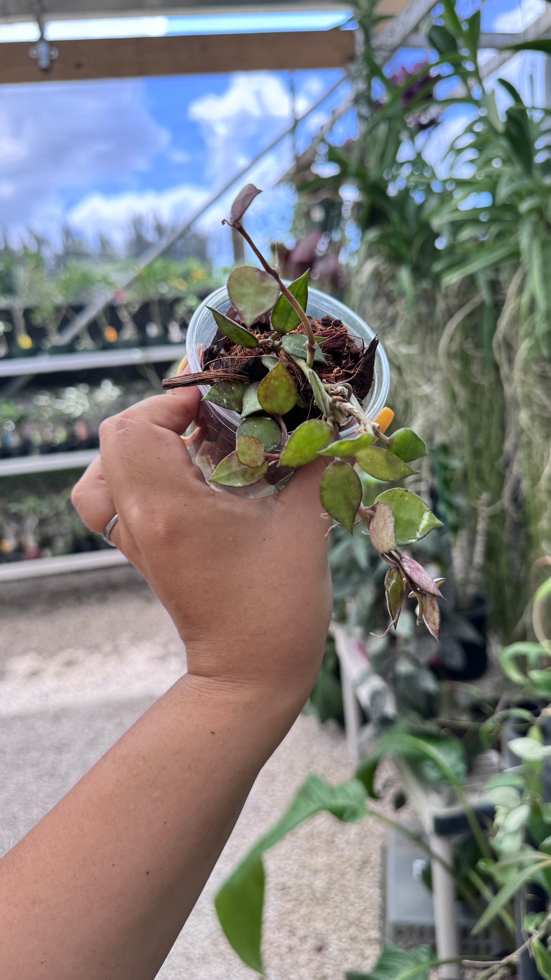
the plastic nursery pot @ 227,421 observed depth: 0.304 m
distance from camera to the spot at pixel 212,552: 0.278 m
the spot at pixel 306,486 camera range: 0.281 m
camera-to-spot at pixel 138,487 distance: 0.286 m
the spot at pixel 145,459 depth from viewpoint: 0.286 m
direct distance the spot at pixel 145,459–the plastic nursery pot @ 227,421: 0.035 m
